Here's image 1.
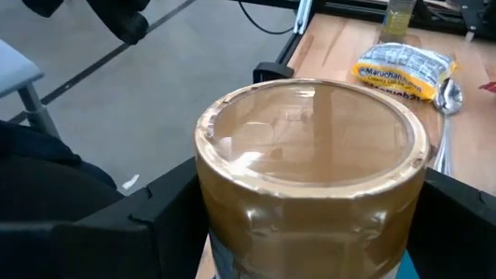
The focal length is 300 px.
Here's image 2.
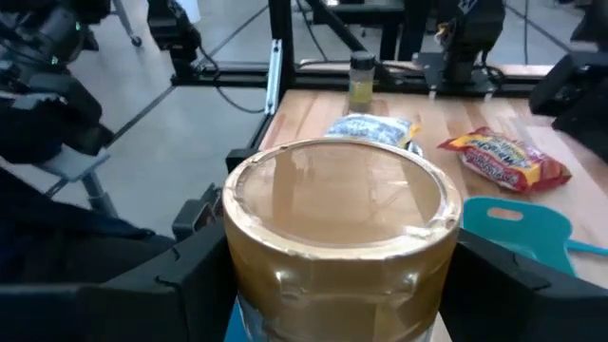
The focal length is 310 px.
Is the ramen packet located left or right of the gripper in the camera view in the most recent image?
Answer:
right
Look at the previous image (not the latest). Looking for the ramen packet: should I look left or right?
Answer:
right
